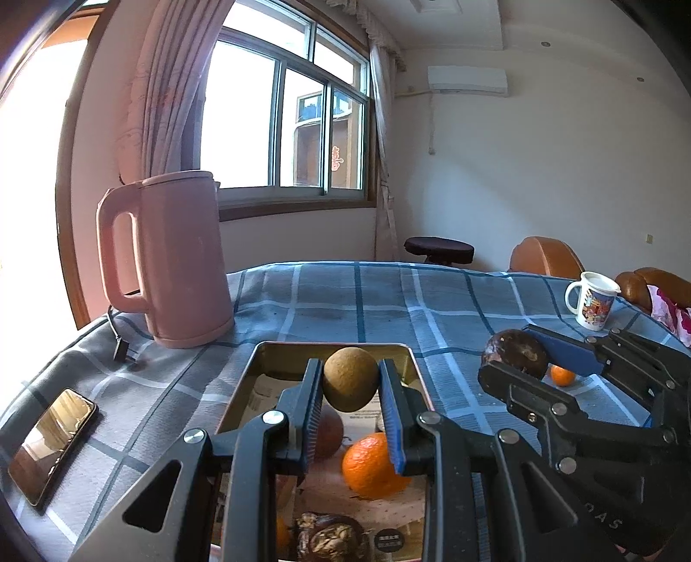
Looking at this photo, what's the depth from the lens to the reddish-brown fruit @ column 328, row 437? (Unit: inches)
6.4 in
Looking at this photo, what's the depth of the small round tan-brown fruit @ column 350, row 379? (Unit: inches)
4.1 in
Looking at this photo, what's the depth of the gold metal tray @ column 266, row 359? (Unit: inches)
10.0 in
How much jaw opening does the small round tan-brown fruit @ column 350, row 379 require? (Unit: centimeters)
2.4 cm
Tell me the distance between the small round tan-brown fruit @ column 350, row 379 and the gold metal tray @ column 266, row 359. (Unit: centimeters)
17.4 cm
